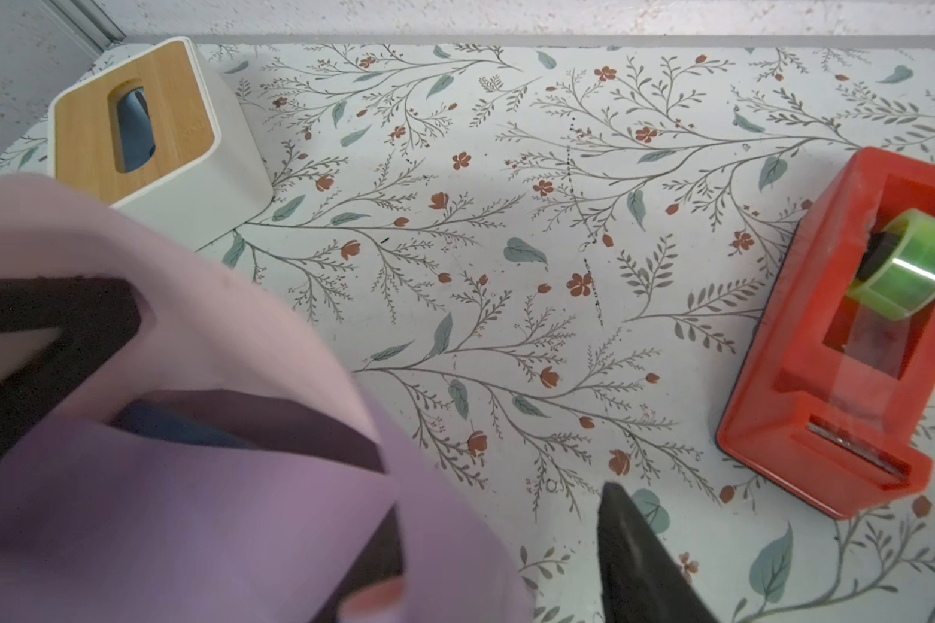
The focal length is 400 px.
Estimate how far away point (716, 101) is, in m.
0.320
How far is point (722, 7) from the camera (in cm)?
37.1
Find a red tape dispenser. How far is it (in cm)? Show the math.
Location: (879, 279)
Edge pixels: (809, 502), (913, 159)
Apparent span = sqrt((913 - 809)**2 + (502 - 159)**2) = 358 px
Physical span ~ 16.0 cm
Depth = focal length * physical span / apparent span = 400 * 16.0 / 358 = 17.9 cm
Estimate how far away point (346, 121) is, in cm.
37.1
